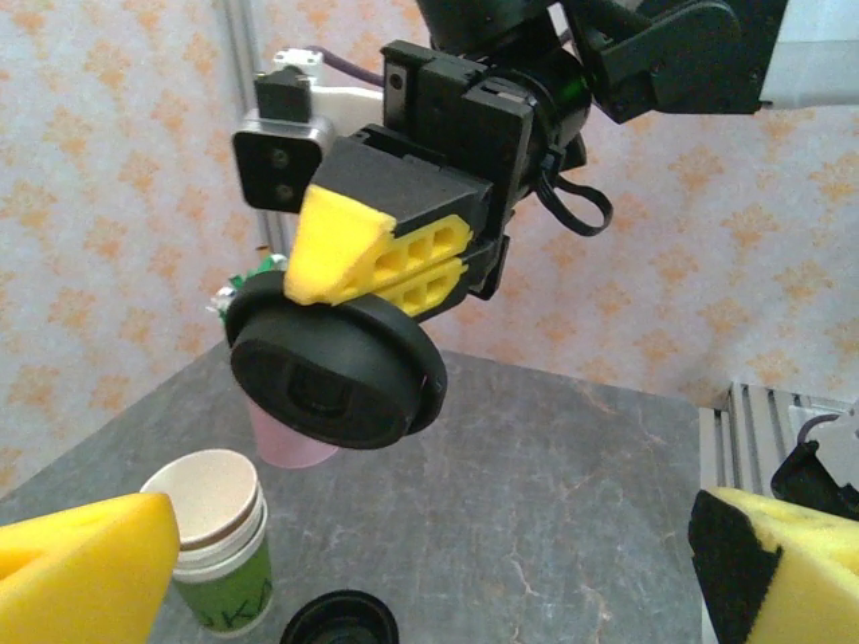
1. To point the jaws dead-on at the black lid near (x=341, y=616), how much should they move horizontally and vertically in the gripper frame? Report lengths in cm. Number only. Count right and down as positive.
[-6.9, 32.0]
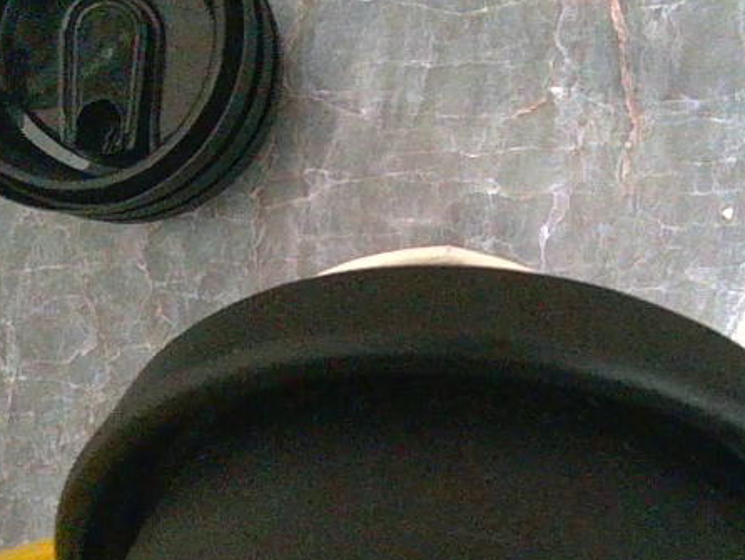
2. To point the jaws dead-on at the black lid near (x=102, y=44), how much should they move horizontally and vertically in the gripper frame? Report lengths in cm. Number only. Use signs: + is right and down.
[-9.6, -5.9]
